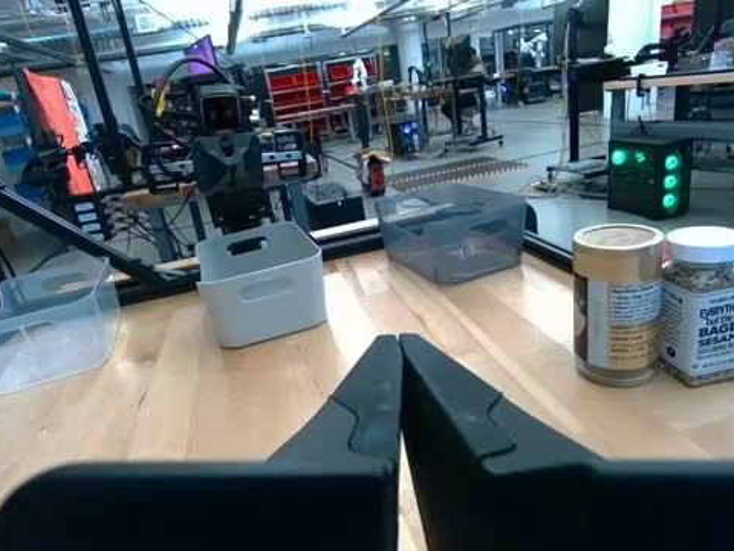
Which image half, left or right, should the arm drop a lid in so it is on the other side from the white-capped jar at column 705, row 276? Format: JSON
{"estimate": "left"}

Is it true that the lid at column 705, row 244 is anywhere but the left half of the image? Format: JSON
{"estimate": "yes"}

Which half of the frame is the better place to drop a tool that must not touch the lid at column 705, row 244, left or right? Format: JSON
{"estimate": "left"}

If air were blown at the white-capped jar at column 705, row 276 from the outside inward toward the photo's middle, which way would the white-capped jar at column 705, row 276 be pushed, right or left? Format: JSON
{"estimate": "left"}

